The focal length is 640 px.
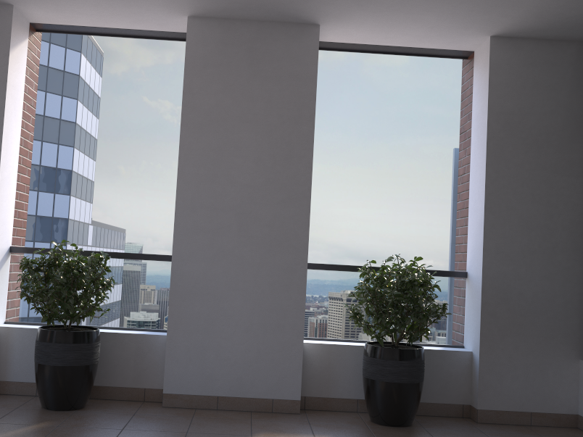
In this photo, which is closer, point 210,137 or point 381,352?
point 381,352

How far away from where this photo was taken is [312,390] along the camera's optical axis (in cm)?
483

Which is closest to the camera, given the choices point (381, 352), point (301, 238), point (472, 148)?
point (381, 352)

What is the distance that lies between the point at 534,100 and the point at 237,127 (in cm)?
226

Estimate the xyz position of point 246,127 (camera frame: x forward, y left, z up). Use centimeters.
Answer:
(479, 34, 68)

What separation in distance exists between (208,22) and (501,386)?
3.47 meters

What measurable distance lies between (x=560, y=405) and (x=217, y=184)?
3001 millimetres

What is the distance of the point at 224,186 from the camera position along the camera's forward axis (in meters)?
4.75

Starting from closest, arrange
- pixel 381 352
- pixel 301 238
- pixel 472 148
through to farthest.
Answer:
pixel 381 352
pixel 301 238
pixel 472 148

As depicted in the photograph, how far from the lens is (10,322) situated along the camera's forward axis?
491 cm

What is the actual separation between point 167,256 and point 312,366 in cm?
141

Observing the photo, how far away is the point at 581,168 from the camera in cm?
493

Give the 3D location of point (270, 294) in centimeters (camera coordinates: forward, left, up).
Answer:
(472, 15, -56)

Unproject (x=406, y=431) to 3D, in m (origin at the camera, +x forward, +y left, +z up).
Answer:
(4.36, -0.78, -1.44)

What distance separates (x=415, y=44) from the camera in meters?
5.21

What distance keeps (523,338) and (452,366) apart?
1.84ft

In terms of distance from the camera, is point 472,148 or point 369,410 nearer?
point 369,410

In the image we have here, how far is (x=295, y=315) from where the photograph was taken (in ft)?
15.5

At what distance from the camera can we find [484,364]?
4.78 metres

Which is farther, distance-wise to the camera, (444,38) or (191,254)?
(444,38)

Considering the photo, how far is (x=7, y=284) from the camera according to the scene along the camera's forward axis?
4.93 meters

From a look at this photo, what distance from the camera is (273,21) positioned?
4.85 metres

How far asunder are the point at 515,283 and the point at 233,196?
2192 mm
